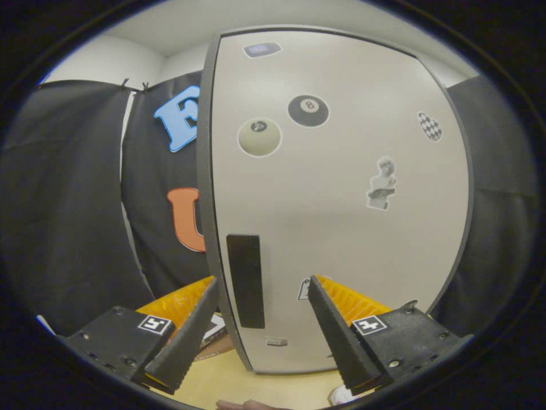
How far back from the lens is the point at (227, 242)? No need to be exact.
Close to 20 centimeters.
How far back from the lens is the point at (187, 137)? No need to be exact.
Close to 71 centimeters.
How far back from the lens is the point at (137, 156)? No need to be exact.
Close to 71 centimeters.
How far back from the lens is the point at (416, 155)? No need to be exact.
Close to 17 centimeters.
